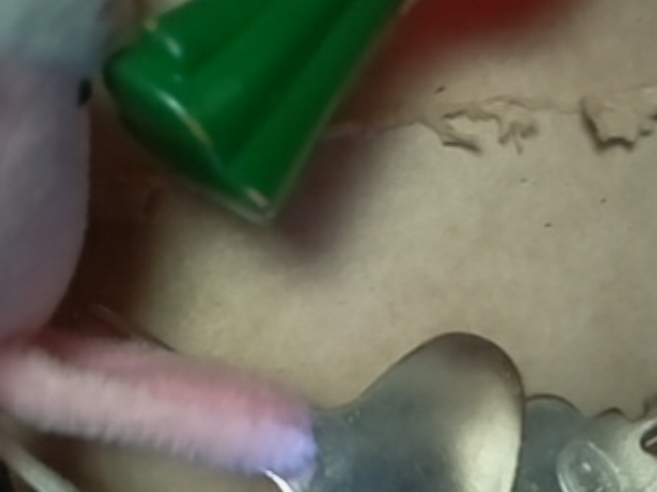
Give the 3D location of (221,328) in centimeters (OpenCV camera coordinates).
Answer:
(-1.2, 1.0, 7.5)

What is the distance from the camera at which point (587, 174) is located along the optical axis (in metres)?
0.078

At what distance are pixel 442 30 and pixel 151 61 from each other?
0.042 m

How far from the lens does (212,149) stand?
5.4cm

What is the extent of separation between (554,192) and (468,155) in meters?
0.011

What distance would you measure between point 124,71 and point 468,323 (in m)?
0.045

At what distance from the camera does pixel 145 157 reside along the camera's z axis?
0.261ft

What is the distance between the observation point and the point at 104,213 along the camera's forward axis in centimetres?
7.8

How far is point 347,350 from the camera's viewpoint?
0.074 m

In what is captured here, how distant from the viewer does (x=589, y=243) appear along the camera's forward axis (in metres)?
0.076

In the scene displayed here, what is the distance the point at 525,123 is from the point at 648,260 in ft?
0.072

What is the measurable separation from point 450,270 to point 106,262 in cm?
4.1

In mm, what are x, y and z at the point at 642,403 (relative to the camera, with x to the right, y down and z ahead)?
(37, 18, 72)

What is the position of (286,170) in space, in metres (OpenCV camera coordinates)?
(-0.004, -0.007, 0.059)

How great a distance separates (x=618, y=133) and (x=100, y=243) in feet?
0.207

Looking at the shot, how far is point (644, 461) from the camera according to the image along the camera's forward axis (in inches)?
2.75

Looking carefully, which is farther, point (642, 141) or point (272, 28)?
point (642, 141)

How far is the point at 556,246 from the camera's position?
0.251 ft

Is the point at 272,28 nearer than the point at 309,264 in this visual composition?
Yes

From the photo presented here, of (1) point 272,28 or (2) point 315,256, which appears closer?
(1) point 272,28

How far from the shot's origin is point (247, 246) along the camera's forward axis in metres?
0.077
